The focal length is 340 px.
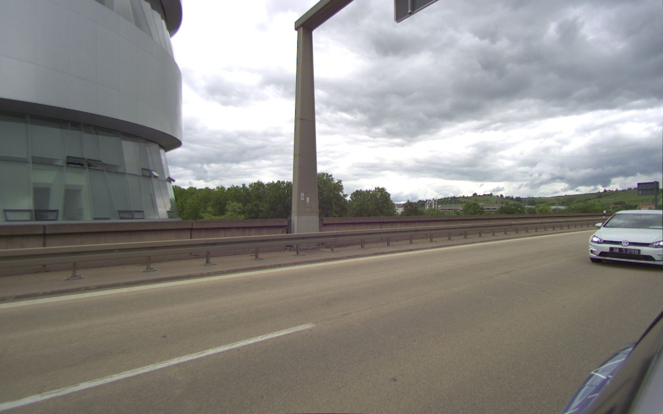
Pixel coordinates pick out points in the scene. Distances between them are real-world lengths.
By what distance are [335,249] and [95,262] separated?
632 centimetres

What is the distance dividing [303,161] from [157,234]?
4822 millimetres

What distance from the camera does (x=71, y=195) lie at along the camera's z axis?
2304 centimetres

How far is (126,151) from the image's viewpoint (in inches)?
1105

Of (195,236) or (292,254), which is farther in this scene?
(292,254)

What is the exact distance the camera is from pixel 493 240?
15.1 metres

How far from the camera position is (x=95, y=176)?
24891mm

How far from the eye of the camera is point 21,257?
19.9 ft

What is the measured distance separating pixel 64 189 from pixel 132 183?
549cm

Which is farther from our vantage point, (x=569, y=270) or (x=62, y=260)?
(x=569, y=270)

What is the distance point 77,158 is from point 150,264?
2090cm

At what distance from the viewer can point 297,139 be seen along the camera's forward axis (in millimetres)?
11161

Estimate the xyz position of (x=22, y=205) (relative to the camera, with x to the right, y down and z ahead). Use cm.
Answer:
(-1841, 16, 2076)

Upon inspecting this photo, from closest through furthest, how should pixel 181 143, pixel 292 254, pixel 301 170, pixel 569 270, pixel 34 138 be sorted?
pixel 569 270 < pixel 292 254 < pixel 301 170 < pixel 34 138 < pixel 181 143

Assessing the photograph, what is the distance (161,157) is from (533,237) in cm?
3235

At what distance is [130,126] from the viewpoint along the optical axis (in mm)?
27458

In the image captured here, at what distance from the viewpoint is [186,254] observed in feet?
29.6

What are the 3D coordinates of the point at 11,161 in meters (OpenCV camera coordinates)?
(-19.20, -2.45, 20.83)

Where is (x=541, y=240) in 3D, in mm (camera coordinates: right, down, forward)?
(9320, 1582, 14879)

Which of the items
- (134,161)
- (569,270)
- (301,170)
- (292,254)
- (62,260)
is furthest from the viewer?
(134,161)

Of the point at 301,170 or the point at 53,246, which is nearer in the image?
the point at 53,246

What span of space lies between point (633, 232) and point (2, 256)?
44.7 feet

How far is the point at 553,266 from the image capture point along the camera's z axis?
8566mm
